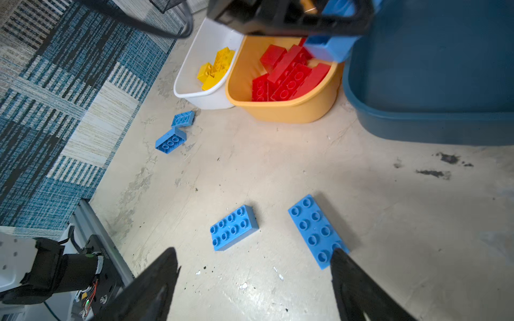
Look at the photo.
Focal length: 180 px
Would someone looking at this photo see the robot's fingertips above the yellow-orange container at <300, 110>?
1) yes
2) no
2
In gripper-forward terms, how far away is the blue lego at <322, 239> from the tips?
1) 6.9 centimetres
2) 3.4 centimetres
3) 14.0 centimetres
1
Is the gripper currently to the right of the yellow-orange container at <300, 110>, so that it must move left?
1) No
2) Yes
1
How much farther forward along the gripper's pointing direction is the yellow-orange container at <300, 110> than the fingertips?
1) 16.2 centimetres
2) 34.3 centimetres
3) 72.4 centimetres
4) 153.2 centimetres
1
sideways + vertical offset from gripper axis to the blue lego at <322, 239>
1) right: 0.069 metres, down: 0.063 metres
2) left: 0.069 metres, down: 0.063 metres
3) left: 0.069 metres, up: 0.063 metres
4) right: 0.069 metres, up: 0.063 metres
1
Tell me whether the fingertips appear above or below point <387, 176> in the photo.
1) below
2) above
1
